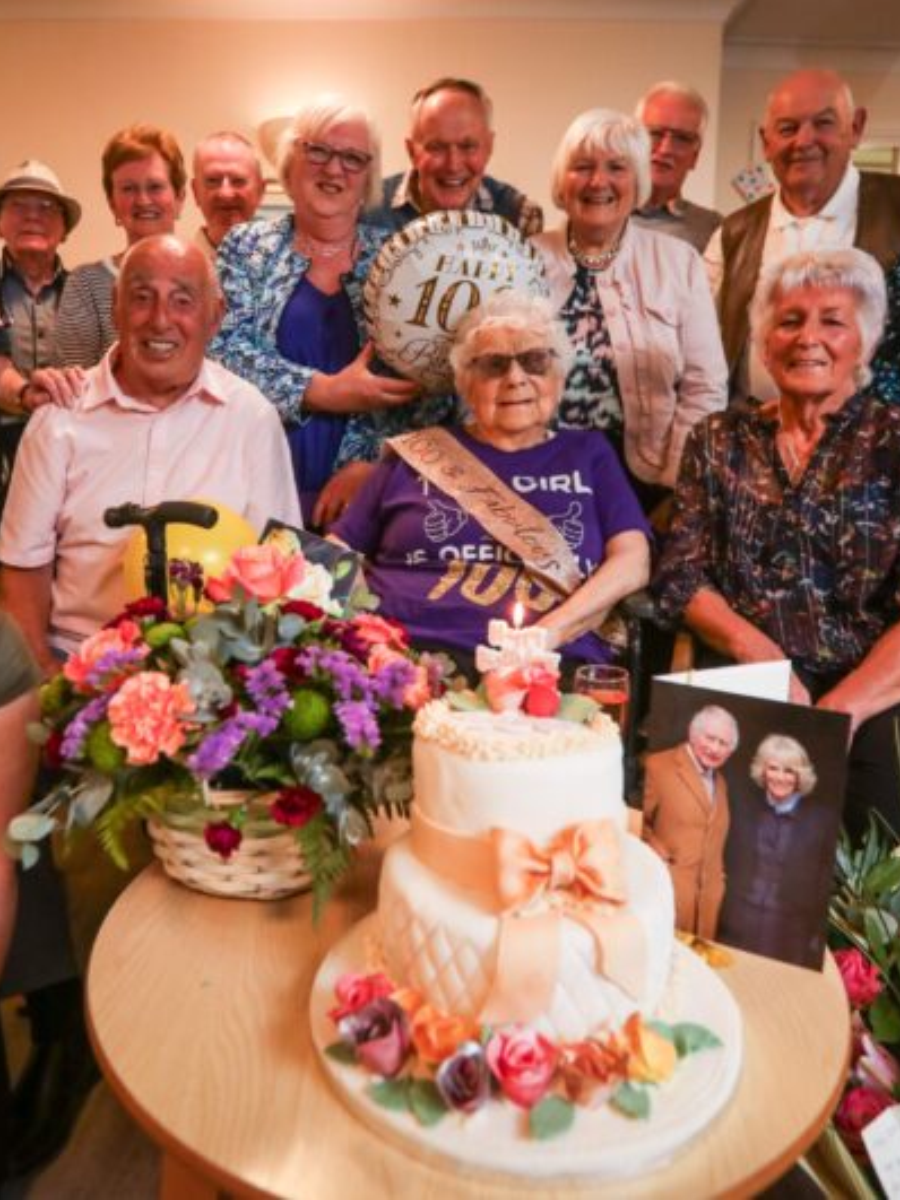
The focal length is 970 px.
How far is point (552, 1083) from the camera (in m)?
0.722
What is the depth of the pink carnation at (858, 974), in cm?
102.6
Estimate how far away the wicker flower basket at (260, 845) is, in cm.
106.3
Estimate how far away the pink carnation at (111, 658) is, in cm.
109.2
